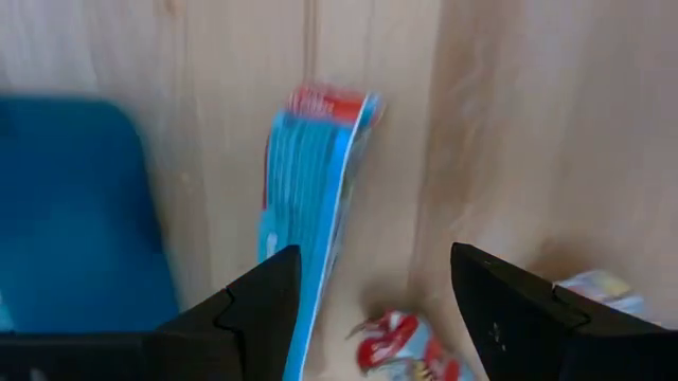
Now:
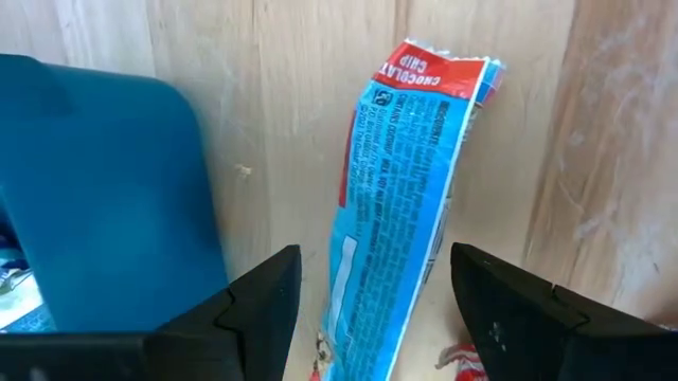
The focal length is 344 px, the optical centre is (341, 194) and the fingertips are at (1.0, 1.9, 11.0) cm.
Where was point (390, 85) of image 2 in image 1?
[295, 114]
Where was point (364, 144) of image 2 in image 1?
[278, 158]
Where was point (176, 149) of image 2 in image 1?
[119, 164]
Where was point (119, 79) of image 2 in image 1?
[65, 106]
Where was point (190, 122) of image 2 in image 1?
[132, 137]
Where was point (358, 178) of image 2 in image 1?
[275, 185]
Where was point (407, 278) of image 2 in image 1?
[316, 263]
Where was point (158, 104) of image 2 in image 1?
[102, 123]
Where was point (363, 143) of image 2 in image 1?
[277, 158]
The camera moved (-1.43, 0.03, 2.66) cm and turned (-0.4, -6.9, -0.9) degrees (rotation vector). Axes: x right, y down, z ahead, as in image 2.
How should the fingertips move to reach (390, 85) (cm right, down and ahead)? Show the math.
Match in image 1: (295, 114)
Lens distortion: small
Without the rotation = (295, 114) rotated by (0.4, 6.9, 0.9) degrees = (338, 112)
Shift in x = 338 − 390 = -52 px
Pixels from centre = 338 − 341 = -3 px
Depth = (focal length × move right − pixels from centre × move ahead) ÷ shift = (344 × (-1.43) − (-3) × 2.66) ÷ (-52) = (-491.92 − (-7.98)) ÷ (-52) = -483.94 ÷ (-52) = 9.3 cm
Right of the camera = (x − centre x) × depth ÷ focal length = (390 − 341) × 9.3 ÷ 344 = 1.3 cm
Down from the camera = (y − centre y) × depth ÷ focal length = (85 − 194) × 9.3 ÷ 344 = -2.9 cm
Offset = (right, down, depth) − fingertips = (1.3, -2.9, 9.3) − (1.0, 1.9, 11.0) = (0.3, -4.8, -1.7) cm
Is that point where the fingertips would close? no
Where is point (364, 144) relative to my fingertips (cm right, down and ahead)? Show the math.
Match in image 1: (278, 158)
Lens distortion: small
Without the rotation = (278, 158) rotated by (0.4, 6.9, 0.9) degrees = (321, 155)
Shift in x = 321 − 364 = -43 px
Pixels from centre = 321 − 341 = -20 px
Depth = (focal length × move right − pixels from centre × move ahead) ÷ shift = (344 × (-1.43) − (-20) × 2.66) ÷ (-43) = (-491.92 − (-53.2)) ÷ (-43) = -438.72 ÷ (-43) = 10.2 cm
Right of the camera = (x − centre x) × depth ÷ focal length = (364 − 341) × 10.2 ÷ 344 = 0.7 cm
Down from the camera = (y − centre y) × depth ÷ focal length = (144 − 194) × 10.2 ÷ 344 = -1.5 cm
Offset = (right, down, depth) − fingertips = (0.7, -1.5, 10.2) − (1.0, 1.9, 11.0) = (-0.3, -3.4, -0.8) cm
Is that point where the fingertips would close? no
